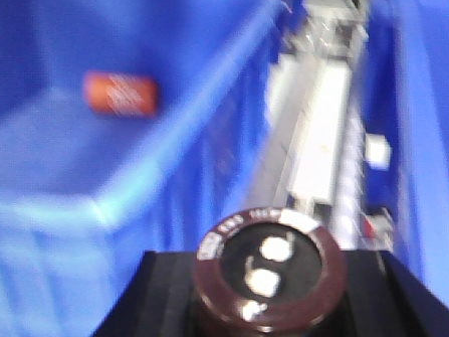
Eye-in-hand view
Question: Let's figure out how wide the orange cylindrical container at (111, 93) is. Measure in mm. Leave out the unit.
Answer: 50

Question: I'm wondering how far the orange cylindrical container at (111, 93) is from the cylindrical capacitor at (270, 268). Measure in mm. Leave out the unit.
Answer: 548

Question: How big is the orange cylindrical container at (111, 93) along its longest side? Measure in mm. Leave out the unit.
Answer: 89

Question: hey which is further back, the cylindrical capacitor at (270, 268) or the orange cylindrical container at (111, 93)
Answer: orange cylindrical container

